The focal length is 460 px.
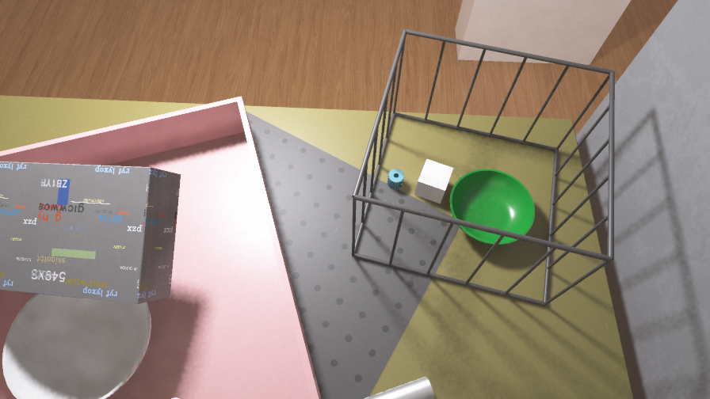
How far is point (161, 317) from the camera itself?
0.58 meters

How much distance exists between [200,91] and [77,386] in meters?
1.60

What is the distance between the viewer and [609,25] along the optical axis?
6.045ft

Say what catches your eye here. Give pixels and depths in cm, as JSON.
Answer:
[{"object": "block", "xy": [433, 180], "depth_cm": 63.7}, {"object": "bowl", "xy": [74, 347], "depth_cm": 55.9}, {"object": "gear", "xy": [395, 179], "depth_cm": 65.7}]

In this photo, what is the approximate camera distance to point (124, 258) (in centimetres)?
46.4

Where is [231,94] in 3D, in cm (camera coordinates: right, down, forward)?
(-52.3, -44.6, 193.9)

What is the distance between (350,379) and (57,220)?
1.222 ft

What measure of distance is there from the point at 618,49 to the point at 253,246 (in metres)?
2.12

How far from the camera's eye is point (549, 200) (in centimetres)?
67.0

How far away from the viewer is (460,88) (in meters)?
1.97

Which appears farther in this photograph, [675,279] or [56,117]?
[56,117]

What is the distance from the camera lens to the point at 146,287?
0.47m

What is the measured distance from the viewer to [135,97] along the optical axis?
1925 mm

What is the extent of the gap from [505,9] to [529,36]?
0.608 feet

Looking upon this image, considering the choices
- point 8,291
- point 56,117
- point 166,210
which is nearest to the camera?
point 166,210

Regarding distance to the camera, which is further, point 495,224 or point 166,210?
point 495,224

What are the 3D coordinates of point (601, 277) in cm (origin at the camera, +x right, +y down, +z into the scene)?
(33.2, 10.5, 61.6)

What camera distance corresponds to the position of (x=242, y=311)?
0.59 m
